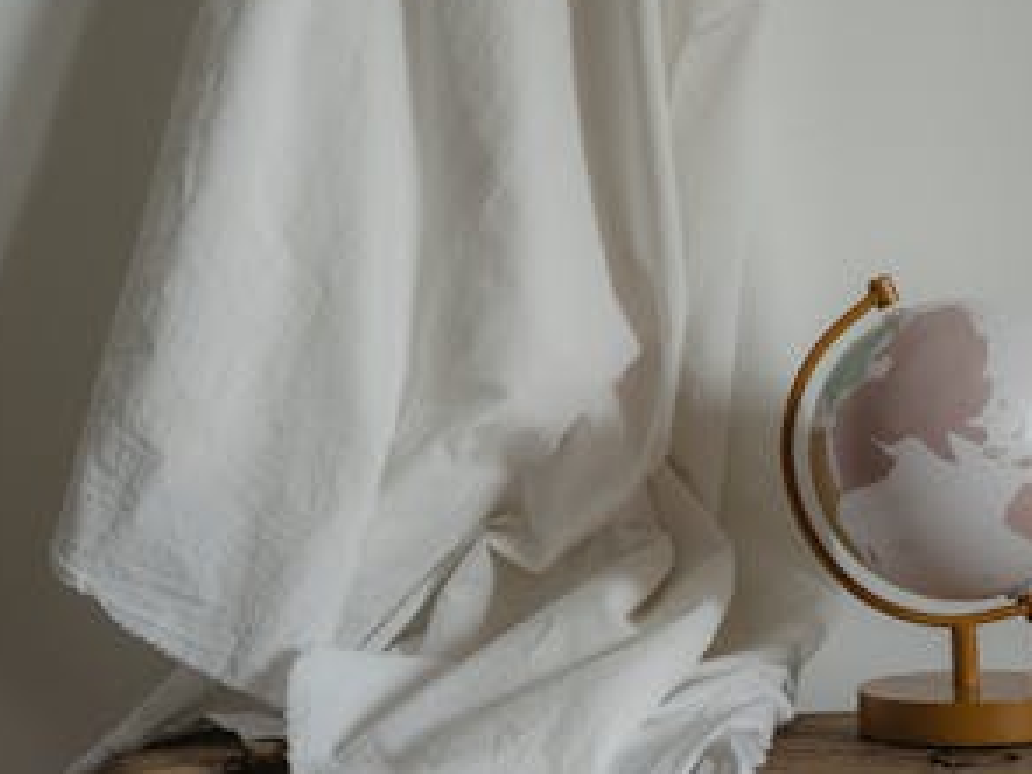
Q: What's the range from the camera to the globe stand?
A: 121 centimeters
Q: Measure point x=288, y=534 to the round wooden base seen at x=967, y=719, straight line.
A: 35 centimeters
Q: For the log: distance between the globe stand seen at x=963, y=684 and the gold meridian arc seen at x=809, y=530?
A: 12 centimeters
Q: What's the range from the camera to the gold meridian arc?
A: 128 centimeters
Q: I'm wondering how far the globe seen at x=960, y=450 is from point x=208, y=639.
A: 39 centimeters
Q: The globe — depth?
A: 117 centimeters
Q: I'm wondering how far point x=267, y=642 is from point x=397, y=19.
A: 34 centimeters
